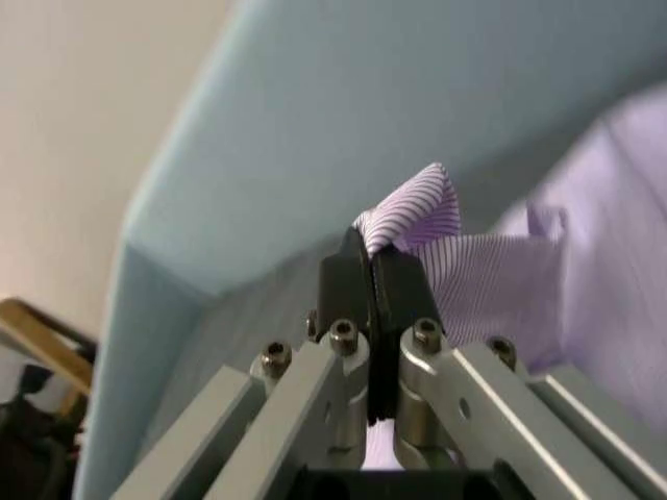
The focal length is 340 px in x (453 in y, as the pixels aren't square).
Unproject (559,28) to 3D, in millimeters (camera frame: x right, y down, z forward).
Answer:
(277, -203, 404)

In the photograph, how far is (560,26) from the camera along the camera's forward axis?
0.40 m

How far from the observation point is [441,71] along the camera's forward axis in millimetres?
471

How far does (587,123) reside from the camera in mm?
418

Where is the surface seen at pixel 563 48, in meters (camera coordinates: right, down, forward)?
(0.290, -0.190, 0.416)

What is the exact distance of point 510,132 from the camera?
19.35 inches

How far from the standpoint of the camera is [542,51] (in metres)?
0.42

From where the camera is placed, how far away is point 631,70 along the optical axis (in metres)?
0.40

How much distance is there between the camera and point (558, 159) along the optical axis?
41.5 centimetres

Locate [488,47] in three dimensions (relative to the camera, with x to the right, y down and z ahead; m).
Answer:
(0.206, -0.200, 0.436)

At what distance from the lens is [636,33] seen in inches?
15.20

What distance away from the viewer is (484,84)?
0.47 m

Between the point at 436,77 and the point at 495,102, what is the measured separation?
0.09 metres
